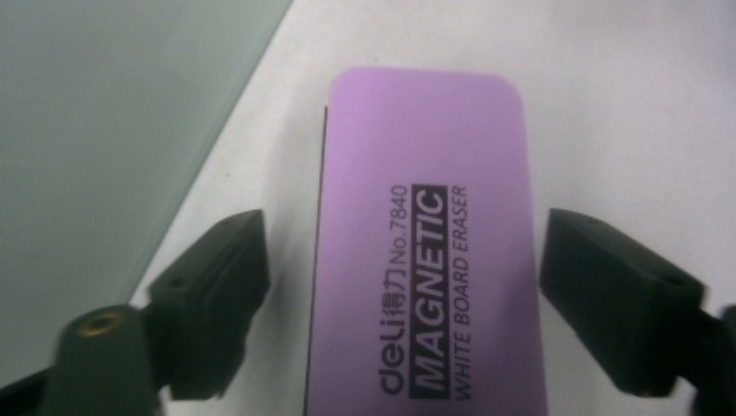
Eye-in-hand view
Input: From the camera's point of view, is the surface at x=242, y=195 or the surface at x=509, y=359 farther away?
A: the surface at x=242, y=195 B: the surface at x=509, y=359
Output: A
Input: From the camera's point of view, is the surface at x=702, y=222 or the flat purple rectangular whiteboard eraser near x=426, y=260 farther away?
A: the flat purple rectangular whiteboard eraser near x=426, y=260 B: the surface at x=702, y=222
Output: B
Input: From the camera's point of view, is the surface at x=681, y=103 or the surface at x=382, y=78 farther away?
A: the surface at x=382, y=78 B: the surface at x=681, y=103
Output: B
Input: From the camera's point of view, is the surface at x=490, y=59 or the surface at x=136, y=84 farther away?
A: the surface at x=490, y=59 B: the surface at x=136, y=84
Output: A
Input: need distance the flat purple rectangular whiteboard eraser near x=426, y=260 to the surface at x=681, y=103
A: 0.233m B: 0.437m C: 0.819m D: 0.124m
Output: D
Input: Measure how far the surface at x=136, y=84 and the surface at x=242, y=195 are from each other.
A: 0.040m B: 0.065m
Output: A
Input: Estimate, in the real 3D scene, the distance from the surface at x=702, y=222 to the surface at x=509, y=359.
A: 0.064m B: 0.043m C: 0.096m D: 0.029m
Output: C
